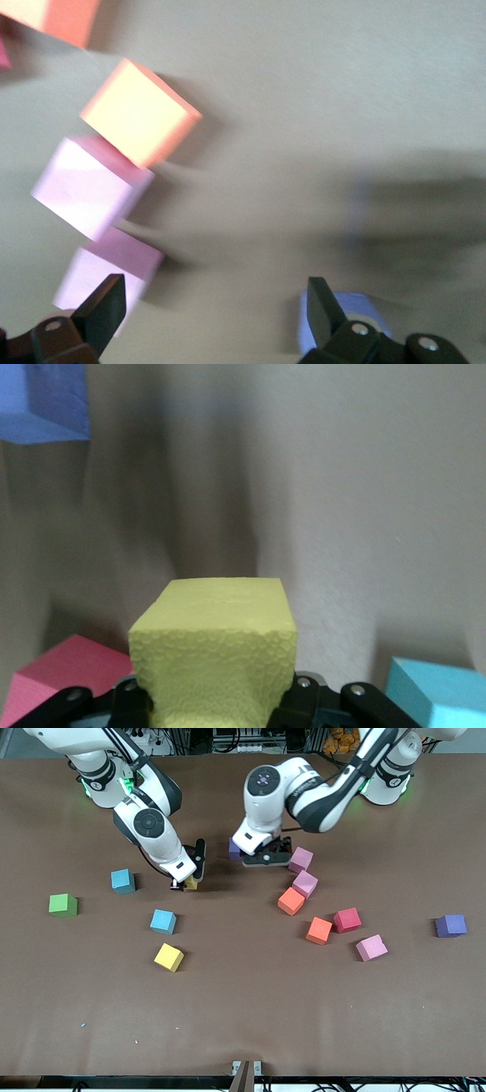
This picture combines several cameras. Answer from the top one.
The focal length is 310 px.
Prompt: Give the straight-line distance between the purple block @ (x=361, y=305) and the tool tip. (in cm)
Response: 18.4

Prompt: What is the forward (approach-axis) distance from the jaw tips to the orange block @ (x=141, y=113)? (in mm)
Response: 80

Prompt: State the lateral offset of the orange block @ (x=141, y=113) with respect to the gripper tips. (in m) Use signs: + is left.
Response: +0.062

